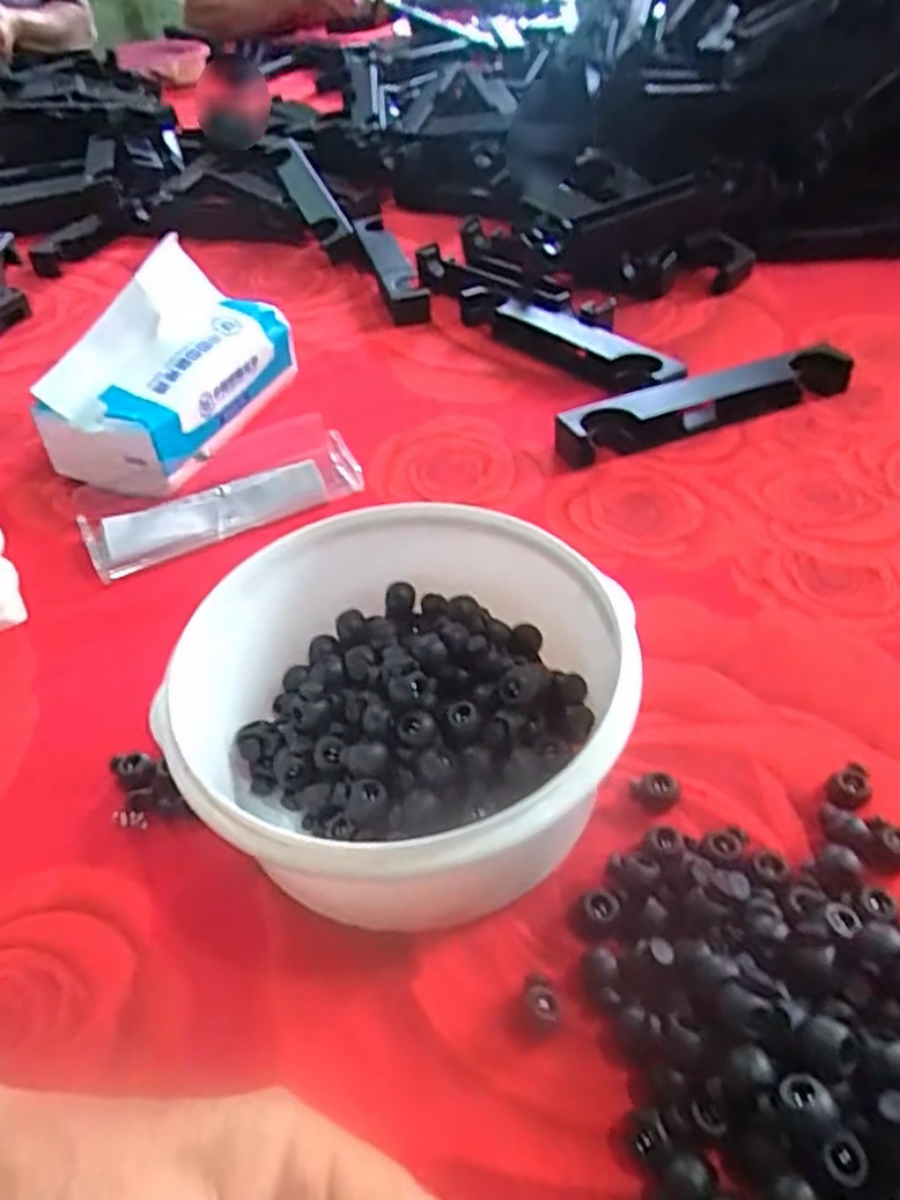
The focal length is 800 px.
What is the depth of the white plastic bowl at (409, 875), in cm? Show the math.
Endpoints: (148, 712), (638, 712)
True size ≈ 18.6 cm
Size in pixels = 638 - 148 = 490 px
Distance from the camera = focal length · true size / size in pixels = 800 · 18.6 / 490 = 30.4 cm
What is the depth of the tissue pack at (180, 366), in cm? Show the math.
Endpoints: (249, 299), (85, 485)
True size ≈ 16.0 cm
Size in pixels = √((249 - 85)² + (485 - 299)²) = 248 px
Distance from the camera = focal length · true size / size in pixels = 800 · 16.0 / 248 = 51.6 cm
